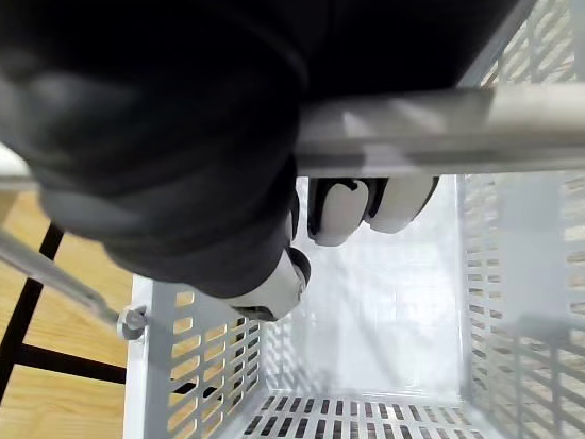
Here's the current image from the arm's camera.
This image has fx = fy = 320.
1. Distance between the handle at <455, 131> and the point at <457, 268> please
12.3 inches
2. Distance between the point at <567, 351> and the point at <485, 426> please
4.9 inches
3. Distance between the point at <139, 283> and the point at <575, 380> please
10.2 inches
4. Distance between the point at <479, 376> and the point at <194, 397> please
10.0 inches
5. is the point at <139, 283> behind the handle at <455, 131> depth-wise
yes
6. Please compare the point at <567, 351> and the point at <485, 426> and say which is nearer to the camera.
the point at <567, 351>
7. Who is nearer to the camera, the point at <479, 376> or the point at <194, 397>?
the point at <194, 397>
